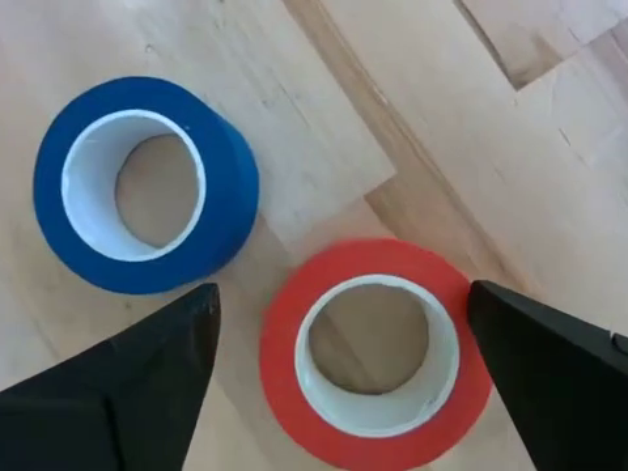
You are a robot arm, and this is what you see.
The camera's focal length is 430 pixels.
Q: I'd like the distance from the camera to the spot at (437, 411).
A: 4.3 inches
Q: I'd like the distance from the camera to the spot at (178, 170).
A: 5.6 inches
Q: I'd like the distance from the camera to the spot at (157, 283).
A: 4.7 inches
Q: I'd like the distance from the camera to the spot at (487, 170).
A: 5.2 inches
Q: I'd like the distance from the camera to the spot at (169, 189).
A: 5.6 inches
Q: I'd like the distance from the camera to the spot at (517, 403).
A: 3.5 inches
